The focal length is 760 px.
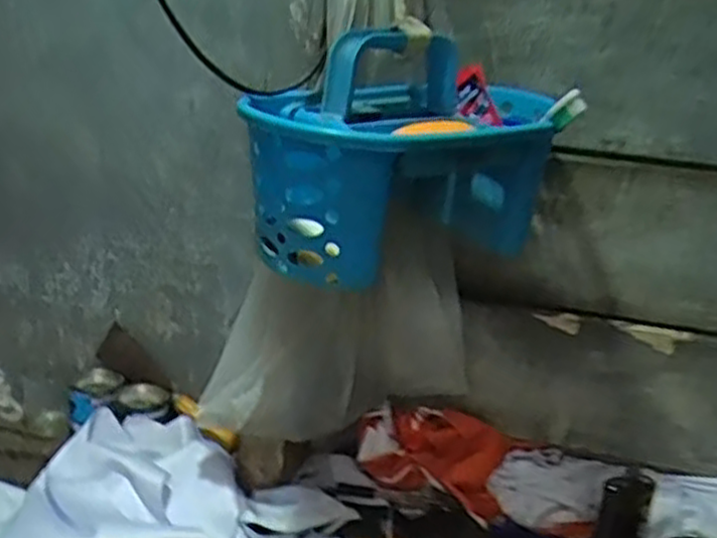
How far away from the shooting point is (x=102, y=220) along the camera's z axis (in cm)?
71.5

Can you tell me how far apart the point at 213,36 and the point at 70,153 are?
0.18m

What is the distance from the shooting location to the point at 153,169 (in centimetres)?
69.0

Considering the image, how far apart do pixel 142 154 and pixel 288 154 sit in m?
0.28

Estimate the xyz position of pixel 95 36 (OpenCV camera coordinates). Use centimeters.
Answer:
(-23.2, -20.5, 67.2)

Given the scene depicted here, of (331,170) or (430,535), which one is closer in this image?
(331,170)

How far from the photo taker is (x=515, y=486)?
0.70 metres

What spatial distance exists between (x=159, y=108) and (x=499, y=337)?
36.5 centimetres

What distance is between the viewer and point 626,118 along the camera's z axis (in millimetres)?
623

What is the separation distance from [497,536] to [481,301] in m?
0.21

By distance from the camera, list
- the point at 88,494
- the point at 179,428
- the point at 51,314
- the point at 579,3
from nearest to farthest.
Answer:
the point at 579,3 → the point at 88,494 → the point at 179,428 → the point at 51,314

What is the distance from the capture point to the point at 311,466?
2.364ft

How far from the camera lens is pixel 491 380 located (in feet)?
2.26

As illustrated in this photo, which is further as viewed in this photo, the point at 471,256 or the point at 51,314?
the point at 51,314

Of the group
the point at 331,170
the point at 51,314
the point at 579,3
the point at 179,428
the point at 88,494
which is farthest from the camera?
the point at 51,314

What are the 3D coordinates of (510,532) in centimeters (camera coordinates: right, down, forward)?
(13.4, 23.3, 67.4)

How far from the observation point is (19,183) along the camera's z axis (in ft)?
2.37

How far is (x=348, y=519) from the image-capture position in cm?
67.0

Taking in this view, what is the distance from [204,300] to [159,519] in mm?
205

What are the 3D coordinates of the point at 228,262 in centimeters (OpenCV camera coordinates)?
(-12.0, -0.6, 70.3)

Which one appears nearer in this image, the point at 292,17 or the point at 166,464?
the point at 292,17

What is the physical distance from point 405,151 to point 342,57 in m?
0.10

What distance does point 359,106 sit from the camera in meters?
0.56
